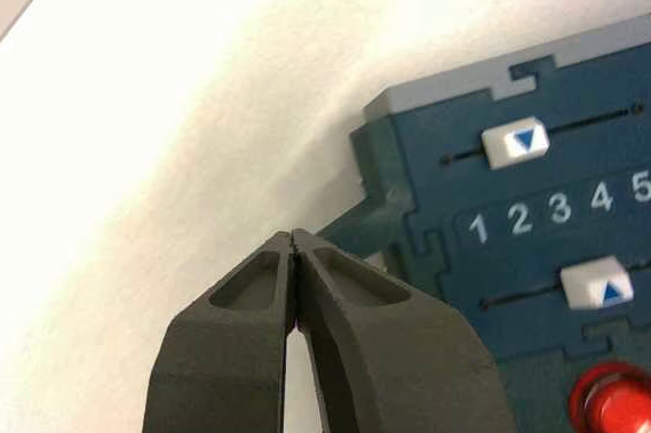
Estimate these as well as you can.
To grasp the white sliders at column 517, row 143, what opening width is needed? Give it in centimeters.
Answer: 1.5 centimeters.
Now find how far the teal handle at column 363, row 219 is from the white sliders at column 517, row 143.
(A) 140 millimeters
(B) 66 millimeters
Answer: B
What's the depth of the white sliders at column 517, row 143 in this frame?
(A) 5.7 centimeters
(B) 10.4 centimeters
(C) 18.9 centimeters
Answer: C
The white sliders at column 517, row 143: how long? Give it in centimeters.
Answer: 2.4 centimeters.
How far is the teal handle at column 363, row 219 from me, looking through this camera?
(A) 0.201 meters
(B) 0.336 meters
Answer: A
